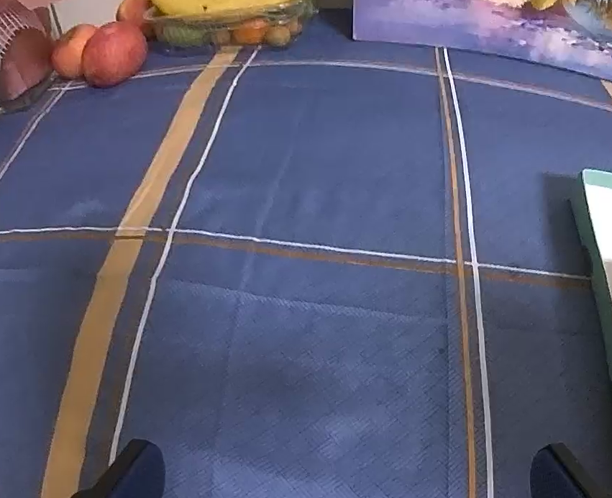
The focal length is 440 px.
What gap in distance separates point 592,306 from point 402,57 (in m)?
0.310

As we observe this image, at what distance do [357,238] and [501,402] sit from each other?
5.33 inches

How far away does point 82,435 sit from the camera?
0.215 m

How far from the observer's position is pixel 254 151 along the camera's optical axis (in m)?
0.342

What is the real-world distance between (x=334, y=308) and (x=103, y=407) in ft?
0.489

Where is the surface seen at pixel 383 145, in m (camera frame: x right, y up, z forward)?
(0.059, 0.082, 0.337)

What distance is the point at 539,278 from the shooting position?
0.842 feet

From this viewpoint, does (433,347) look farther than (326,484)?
Yes

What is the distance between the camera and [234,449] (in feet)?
0.681

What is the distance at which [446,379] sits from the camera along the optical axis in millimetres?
222

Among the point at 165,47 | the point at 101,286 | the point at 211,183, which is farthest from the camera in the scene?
the point at 165,47

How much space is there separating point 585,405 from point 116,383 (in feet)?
0.898

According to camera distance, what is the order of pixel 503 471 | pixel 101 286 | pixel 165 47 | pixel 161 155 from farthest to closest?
1. pixel 165 47
2. pixel 161 155
3. pixel 101 286
4. pixel 503 471

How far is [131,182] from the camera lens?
337mm

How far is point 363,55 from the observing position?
430mm

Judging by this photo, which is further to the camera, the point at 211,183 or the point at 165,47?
the point at 165,47

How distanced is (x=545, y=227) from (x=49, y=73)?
583mm

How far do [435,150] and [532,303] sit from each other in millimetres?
145

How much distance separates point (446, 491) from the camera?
185 millimetres

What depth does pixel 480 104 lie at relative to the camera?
0.367 m

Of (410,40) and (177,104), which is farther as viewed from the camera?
(410,40)

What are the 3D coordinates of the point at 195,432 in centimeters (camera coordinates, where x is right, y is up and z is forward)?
(-6.0, -9.5, 21.4)

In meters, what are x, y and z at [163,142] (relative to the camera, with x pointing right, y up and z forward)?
(-0.123, 0.094, 0.362)
